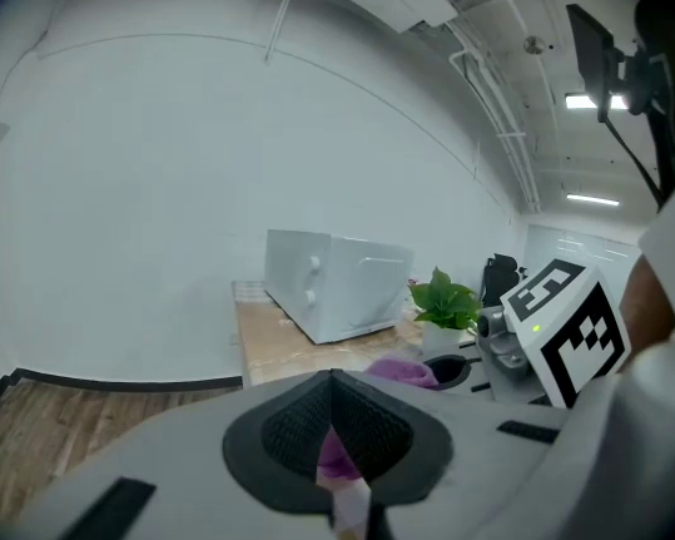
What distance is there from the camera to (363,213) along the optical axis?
129.0 centimetres

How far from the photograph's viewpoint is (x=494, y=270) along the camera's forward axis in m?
1.932

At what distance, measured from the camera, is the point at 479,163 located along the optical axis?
2.172m

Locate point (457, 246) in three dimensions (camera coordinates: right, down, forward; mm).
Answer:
(1484, -303, 2142)

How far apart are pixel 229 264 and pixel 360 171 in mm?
1009

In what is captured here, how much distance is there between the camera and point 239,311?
0.525m

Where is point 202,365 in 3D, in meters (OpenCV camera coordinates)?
(-0.806, 0.568, 0.896)

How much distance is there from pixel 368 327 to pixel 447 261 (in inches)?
79.00

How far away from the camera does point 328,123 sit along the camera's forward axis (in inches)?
40.06

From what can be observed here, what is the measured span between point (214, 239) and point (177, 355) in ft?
2.316

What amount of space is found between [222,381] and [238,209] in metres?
1.042

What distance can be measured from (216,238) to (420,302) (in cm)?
93.7

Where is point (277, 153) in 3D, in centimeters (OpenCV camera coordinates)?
(-31.7, -63.7, 91.2)

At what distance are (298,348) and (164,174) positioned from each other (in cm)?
99.4

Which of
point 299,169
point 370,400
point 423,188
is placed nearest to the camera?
point 370,400

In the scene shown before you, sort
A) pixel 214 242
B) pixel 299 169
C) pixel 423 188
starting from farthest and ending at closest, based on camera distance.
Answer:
pixel 423 188
pixel 299 169
pixel 214 242

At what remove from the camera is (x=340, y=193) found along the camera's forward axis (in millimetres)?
1163

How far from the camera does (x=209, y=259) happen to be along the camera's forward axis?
84.5 centimetres

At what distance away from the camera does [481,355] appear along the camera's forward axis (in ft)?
0.427

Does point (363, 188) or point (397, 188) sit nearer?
point (363, 188)

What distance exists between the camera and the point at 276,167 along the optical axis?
0.926 m

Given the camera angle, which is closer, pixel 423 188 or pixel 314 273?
pixel 314 273

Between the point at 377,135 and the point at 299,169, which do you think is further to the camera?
the point at 377,135
